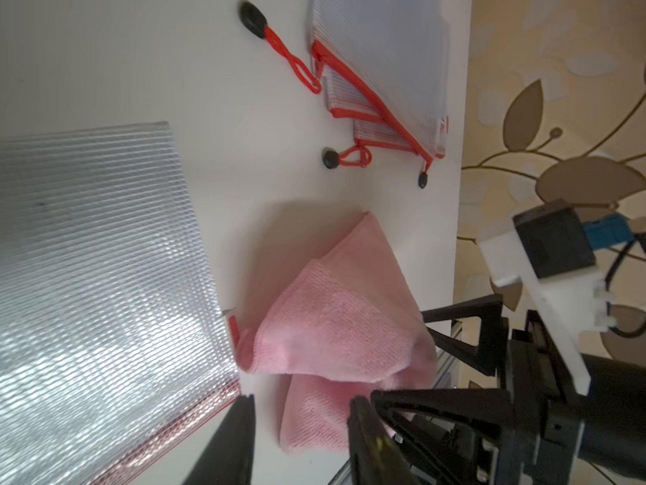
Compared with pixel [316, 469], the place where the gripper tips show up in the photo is higher.
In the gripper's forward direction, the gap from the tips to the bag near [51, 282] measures 4.7 centimeters.
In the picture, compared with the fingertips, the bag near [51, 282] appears higher.
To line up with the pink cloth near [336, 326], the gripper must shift right.
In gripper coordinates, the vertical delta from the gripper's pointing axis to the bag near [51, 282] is 1.7 centimeters up.
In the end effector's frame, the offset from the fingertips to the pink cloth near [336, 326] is 2.3 centimeters right, 4.3 centimeters down and 8.8 centimeters forward.
